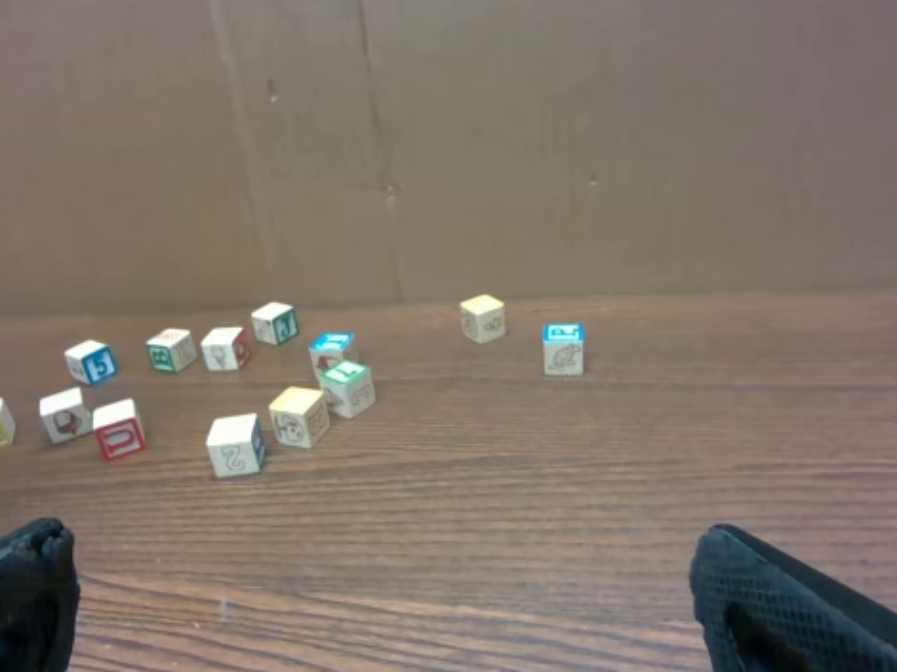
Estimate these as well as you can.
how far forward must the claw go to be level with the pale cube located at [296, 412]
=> 29.8 cm
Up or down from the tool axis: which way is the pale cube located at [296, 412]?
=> down
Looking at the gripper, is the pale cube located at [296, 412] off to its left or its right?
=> left
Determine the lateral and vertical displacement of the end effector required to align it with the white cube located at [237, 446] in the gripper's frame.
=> left 11.0 cm; down 17.4 cm
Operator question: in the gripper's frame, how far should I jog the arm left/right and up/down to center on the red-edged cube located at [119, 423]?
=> left 20.8 cm; down 18.3 cm
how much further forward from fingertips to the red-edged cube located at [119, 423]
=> 31.0 cm
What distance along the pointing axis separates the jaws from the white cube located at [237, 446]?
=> 27.1 cm
